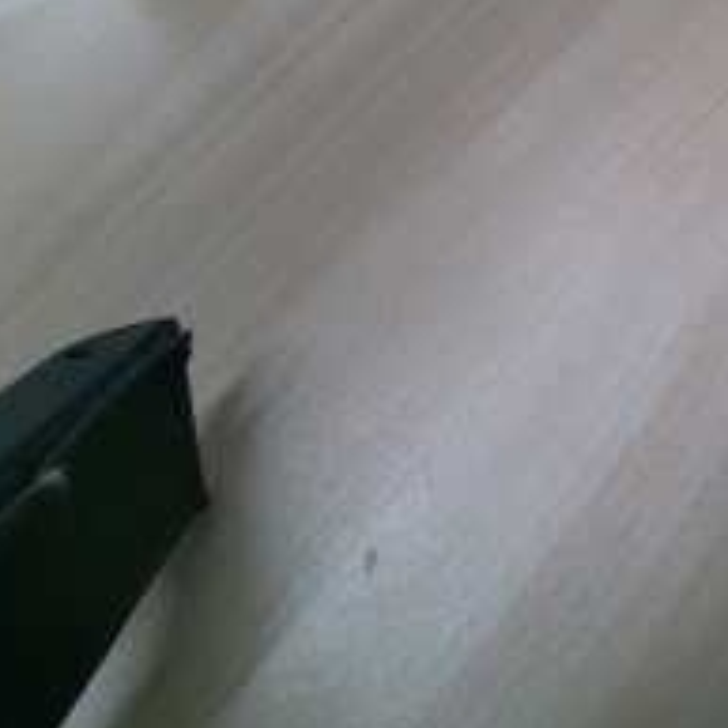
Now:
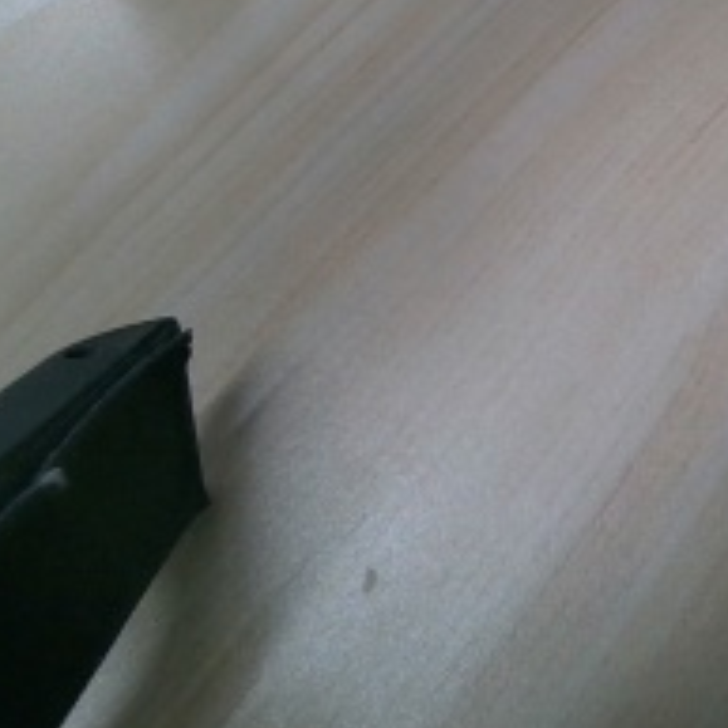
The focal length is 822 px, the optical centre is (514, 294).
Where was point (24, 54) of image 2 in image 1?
[32, 41]
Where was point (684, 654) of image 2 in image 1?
[681, 635]
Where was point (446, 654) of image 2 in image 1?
[446, 633]
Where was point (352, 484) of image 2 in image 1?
[354, 466]
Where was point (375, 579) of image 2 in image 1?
[375, 559]
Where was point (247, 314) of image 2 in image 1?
[251, 298]
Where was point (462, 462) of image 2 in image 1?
[462, 444]
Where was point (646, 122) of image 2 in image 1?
[648, 112]
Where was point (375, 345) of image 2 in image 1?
[377, 329]
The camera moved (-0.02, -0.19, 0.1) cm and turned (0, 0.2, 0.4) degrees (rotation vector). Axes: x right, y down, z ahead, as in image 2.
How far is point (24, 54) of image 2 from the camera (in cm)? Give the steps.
Same point in image 1: (32, 41)
Lens distortion: small
Corrected for the turn = (32, 41) rotated by (0, -0.2, -0.4) degrees = (26, 44)
Disparity in y = 44 − 54 = -10 px
Pixels from centre = 44 − 294 = -250 px
Depth = (focal length × move down − pixels from centre × move ahead) / disparity = (822 × (-0.19) − (-250) × 0.1) / (-10) = (-156.18 − (-25)) / (-10) = -131.18 / (-10) = 13.1 cm
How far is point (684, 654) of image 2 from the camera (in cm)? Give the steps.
Same point in image 1: (681, 635)
Lens distortion: small
Corrected for the turn = (681, 635) rotated by (0, -0.2, -0.4) degrees = (680, 634)
Disparity in y = 634 − 654 = -20 px
Pixels from centre = 634 − 294 = 340 px
Depth = (focal length × move down − pixels from centre × move ahead) / disparity = (822 × (-0.19) − 340 × 0.1) / (-20) = (-156.18 − 34) / (-20) = -190.18 / (-20) = 9.5 cm
